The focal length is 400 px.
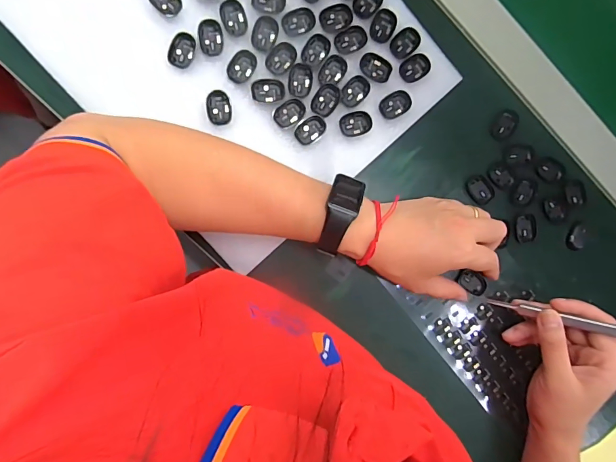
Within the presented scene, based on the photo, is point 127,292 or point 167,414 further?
point 127,292

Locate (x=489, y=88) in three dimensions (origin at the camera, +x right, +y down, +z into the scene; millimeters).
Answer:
(162, -126, 353)

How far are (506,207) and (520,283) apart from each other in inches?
2.95

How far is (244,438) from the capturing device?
0.508 ft

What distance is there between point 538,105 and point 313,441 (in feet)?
1.19

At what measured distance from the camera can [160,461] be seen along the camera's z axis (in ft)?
0.44

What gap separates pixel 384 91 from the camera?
1.126 feet

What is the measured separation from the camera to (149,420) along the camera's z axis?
0.14 m

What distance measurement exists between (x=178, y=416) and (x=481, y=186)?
1.042 ft

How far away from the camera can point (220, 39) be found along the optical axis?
33.7 centimetres

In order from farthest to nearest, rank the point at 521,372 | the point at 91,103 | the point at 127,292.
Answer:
the point at 521,372 → the point at 91,103 → the point at 127,292

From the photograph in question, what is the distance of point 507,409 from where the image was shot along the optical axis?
0.37 meters

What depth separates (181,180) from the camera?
0.28 m

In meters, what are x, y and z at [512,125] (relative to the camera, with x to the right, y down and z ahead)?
(0.186, -0.096, 0.358)

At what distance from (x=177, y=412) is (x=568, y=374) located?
30.6 cm

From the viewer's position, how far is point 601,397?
0.973 feet

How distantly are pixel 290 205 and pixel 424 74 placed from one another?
0.17m

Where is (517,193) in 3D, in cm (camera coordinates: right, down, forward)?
(19.6, -3.4, 36.3)

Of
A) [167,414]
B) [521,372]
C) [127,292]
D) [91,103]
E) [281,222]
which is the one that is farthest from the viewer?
[521,372]

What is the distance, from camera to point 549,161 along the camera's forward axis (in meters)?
0.36

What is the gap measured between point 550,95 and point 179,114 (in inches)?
13.02

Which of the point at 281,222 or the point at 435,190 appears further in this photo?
the point at 435,190
